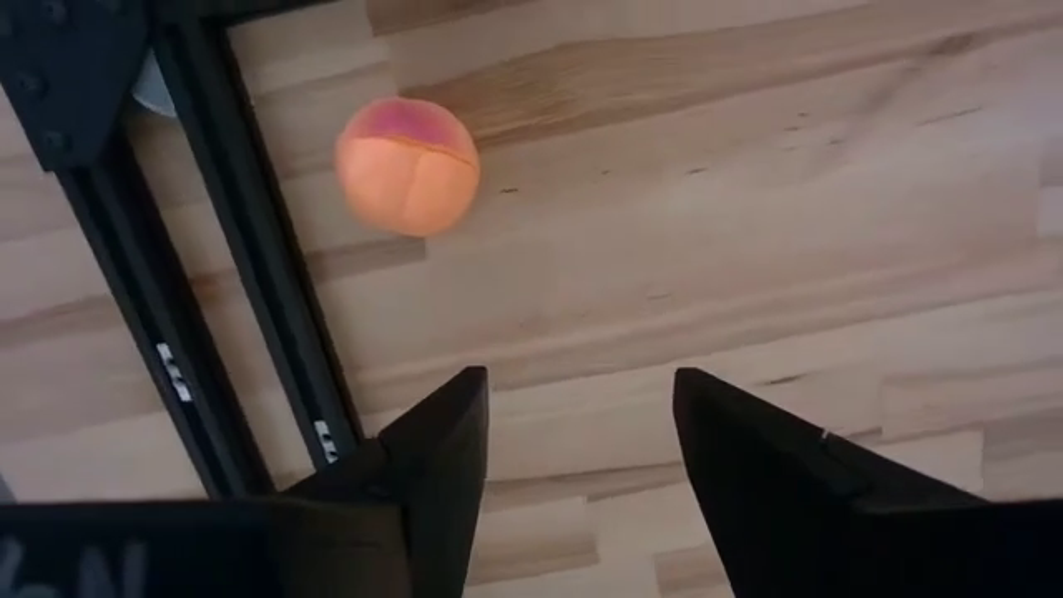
> Determine the physical width of the peach ball. Use mm.
51 mm
> Please report the distance between the lens and the bench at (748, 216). Use mm.
238 mm
